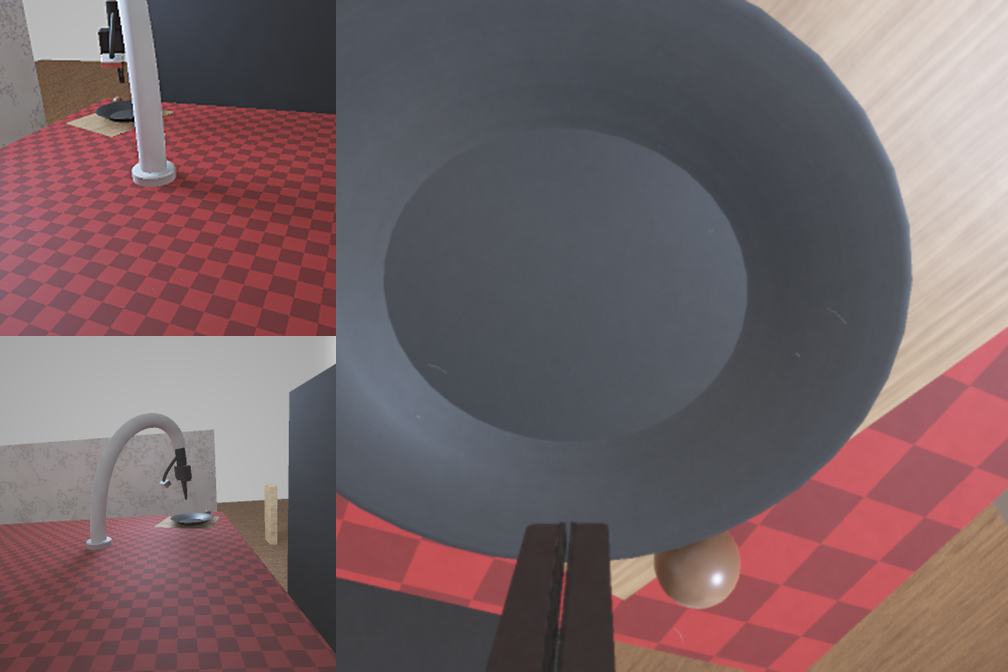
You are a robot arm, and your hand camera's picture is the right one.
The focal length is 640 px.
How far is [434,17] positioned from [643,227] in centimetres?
7.5

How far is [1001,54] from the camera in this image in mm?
171

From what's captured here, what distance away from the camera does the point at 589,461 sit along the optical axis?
23.0 centimetres

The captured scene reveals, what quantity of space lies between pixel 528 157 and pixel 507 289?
0.042 m

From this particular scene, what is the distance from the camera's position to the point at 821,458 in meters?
0.215

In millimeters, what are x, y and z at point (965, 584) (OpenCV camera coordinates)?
(690, 587, 1542)

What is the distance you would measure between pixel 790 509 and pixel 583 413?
0.332ft

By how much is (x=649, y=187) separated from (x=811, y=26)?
0.189ft

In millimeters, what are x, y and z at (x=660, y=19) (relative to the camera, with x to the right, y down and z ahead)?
(-3, -70, 141)

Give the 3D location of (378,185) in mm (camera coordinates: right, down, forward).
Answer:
(-79, -41, 167)

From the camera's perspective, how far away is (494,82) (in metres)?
0.154

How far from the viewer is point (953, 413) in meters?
0.243

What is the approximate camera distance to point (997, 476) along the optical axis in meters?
0.264

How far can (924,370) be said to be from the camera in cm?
22.9

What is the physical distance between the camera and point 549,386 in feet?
0.702

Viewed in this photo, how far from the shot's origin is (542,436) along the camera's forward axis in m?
0.226

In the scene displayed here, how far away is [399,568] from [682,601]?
12.4 centimetres
